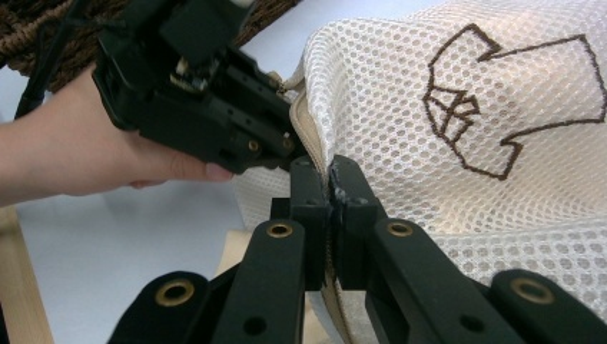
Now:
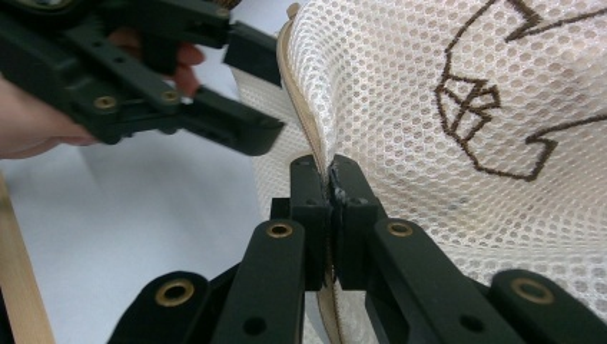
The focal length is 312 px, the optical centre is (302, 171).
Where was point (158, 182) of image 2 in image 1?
[169, 209]
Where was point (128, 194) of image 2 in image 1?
[139, 220]
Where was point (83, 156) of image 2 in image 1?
hidden
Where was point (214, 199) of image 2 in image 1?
[225, 228]
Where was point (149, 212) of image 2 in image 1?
[160, 239]
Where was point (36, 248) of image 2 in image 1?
[44, 272]
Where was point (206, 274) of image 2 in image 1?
hidden
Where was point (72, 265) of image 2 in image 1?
[80, 290]
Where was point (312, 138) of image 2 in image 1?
moved
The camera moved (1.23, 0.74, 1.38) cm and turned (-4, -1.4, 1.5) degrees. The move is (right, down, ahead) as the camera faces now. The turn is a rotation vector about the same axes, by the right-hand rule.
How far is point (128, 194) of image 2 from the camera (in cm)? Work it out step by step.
Match in image 1: (139, 220)
Lens distortion: small
Without the rotation = (139, 220) rotated by (4, 1.4, -1.5) degrees = (151, 201)
Shift in x = 151 - 128 = 23 px
Pixels from centre = 151 - 302 = -151 px
Depth = (focal length * move right - pixels from centre * move ahead) / shift = (312 * 1.23 - (-151) * 1.38) / 23 = (383.76 - (-208.38)) / 23 = 592.14 / 23 = 25.7 cm
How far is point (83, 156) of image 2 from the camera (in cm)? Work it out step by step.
Match in image 1: hidden, so can't triangulate
Depth: about 28.7 cm
